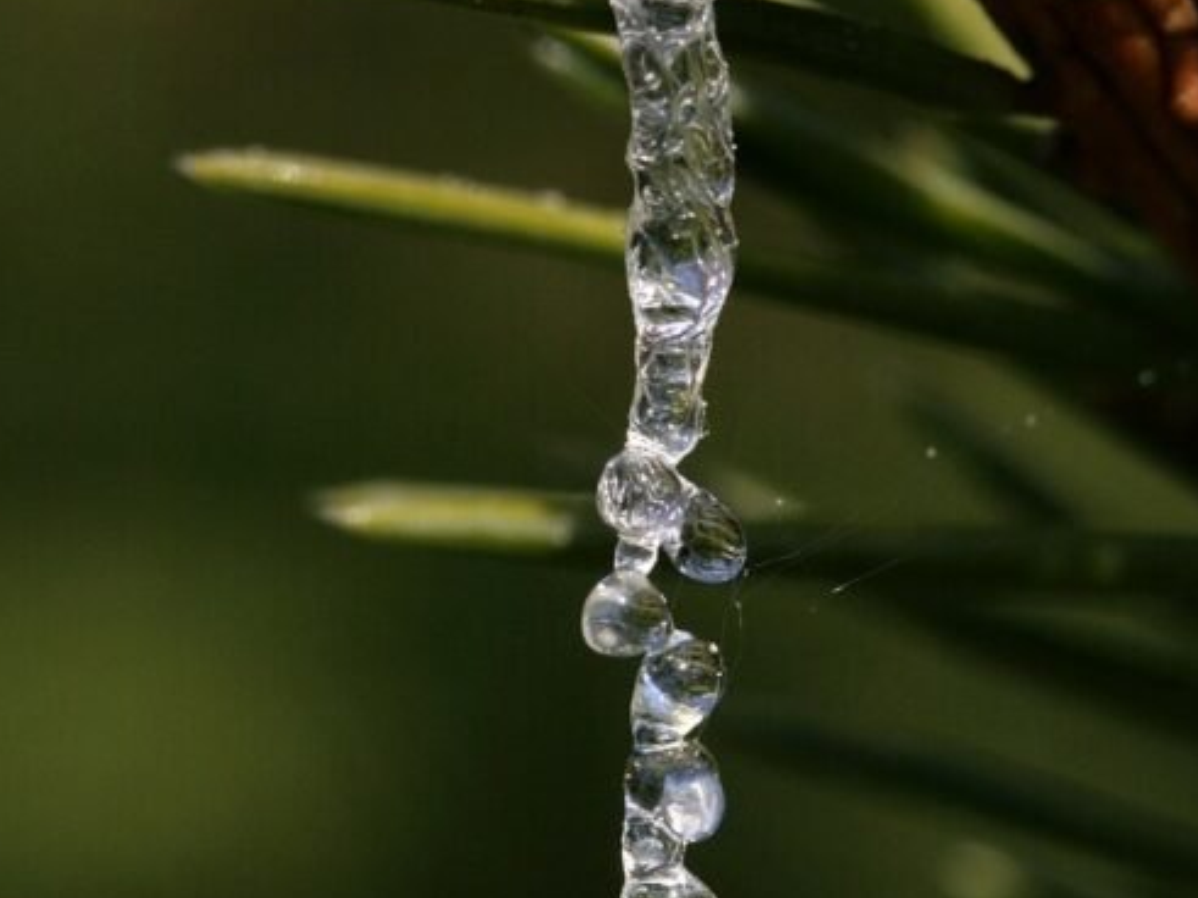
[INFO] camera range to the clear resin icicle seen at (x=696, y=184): 0.061 m
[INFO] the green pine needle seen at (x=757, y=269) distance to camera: 0.072 m
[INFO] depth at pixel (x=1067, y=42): 0.068 m
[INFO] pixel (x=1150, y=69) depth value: 0.069 m
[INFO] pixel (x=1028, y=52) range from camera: 0.069 m
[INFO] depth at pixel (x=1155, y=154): 0.070 m
